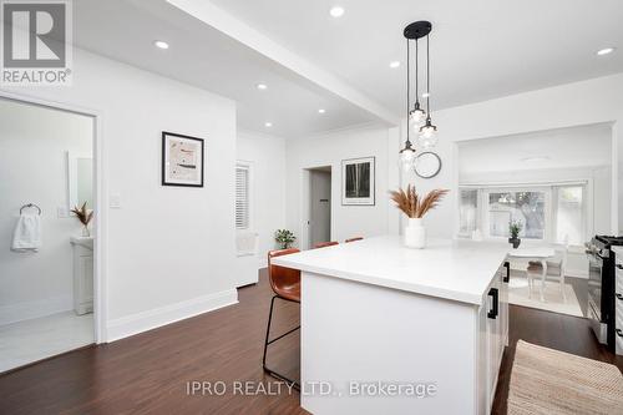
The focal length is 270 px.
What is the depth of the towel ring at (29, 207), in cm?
296.9
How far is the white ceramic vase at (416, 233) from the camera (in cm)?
210.4
